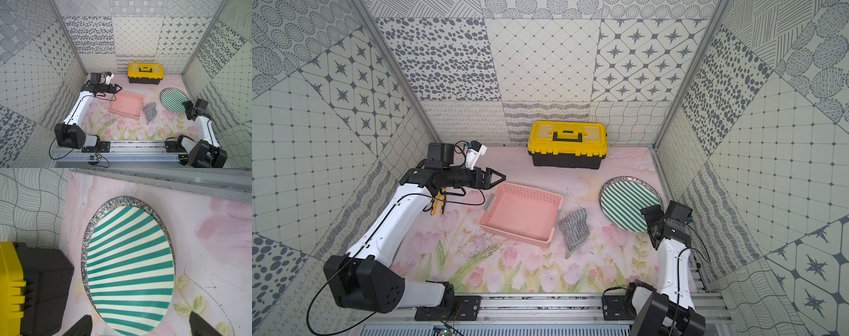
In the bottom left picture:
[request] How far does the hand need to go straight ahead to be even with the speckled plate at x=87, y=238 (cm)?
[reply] 22.9
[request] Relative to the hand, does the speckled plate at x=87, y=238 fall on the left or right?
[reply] left
